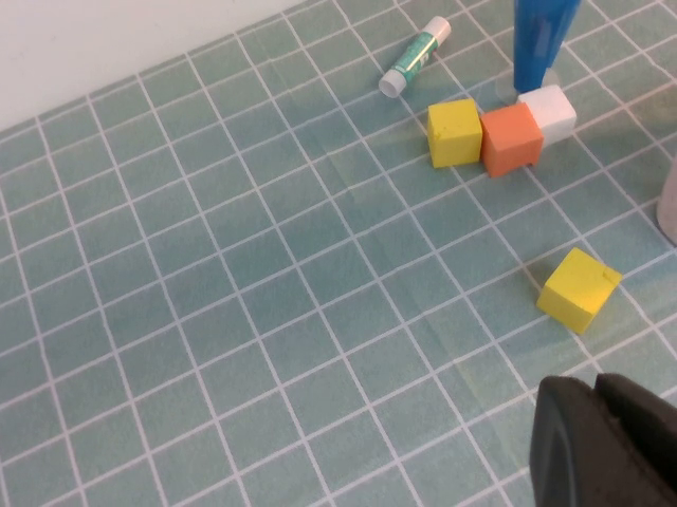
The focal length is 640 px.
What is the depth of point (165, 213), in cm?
51.8
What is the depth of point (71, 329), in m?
0.479
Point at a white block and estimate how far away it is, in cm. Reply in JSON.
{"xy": [551, 108], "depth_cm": 48.7}
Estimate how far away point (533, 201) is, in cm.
48.5
